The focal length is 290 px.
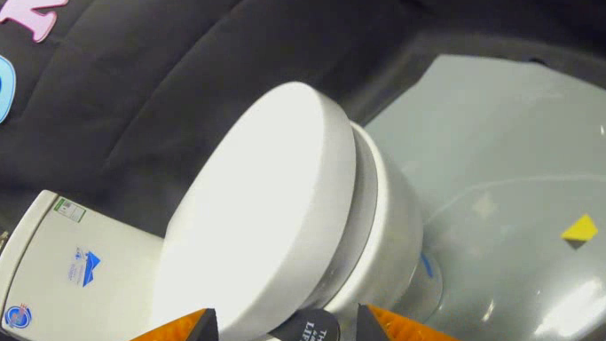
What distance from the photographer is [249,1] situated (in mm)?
693

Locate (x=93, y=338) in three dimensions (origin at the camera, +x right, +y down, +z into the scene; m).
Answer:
(-0.328, 0.299, 0.274)

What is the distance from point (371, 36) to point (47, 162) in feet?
4.216

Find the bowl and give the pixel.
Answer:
(391, 236)

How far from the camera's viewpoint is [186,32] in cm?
69.1

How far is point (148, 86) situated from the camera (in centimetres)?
74.6

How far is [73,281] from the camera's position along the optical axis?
13.01 inches

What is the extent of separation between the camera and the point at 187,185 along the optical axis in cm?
100.7

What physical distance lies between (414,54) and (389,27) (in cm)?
14.7

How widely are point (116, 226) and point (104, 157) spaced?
0.461m

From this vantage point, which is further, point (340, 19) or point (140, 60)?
point (340, 19)

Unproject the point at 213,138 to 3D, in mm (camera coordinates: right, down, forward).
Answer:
(-303, -126, 937)

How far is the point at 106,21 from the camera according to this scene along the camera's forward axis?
0.565 metres

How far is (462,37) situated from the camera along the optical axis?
79.9cm

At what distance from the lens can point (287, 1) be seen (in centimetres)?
72.8

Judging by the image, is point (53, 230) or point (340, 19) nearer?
point (53, 230)

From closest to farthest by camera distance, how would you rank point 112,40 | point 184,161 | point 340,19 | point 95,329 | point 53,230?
point 95,329 < point 53,230 < point 112,40 < point 340,19 < point 184,161

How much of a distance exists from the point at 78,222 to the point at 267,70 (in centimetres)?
72.6
